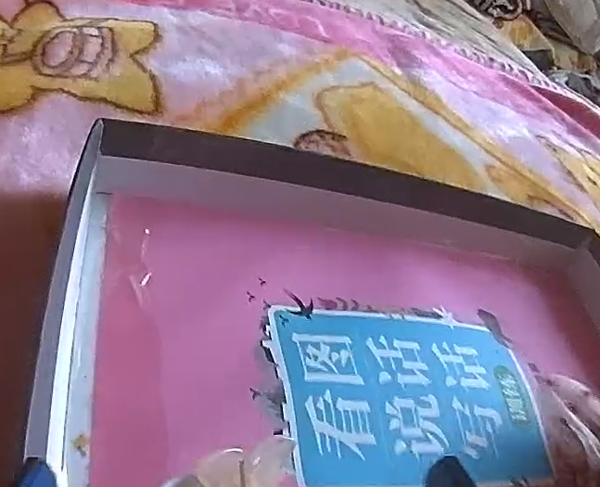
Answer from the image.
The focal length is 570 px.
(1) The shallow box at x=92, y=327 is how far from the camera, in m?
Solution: 0.195m.
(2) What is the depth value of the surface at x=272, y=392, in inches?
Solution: 7.8in.
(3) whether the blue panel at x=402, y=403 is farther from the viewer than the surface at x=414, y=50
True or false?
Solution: False.
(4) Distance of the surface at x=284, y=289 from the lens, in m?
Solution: 0.245m.
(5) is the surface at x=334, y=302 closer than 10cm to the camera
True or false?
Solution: False.
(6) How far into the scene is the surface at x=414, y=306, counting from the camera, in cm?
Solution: 26.7cm.
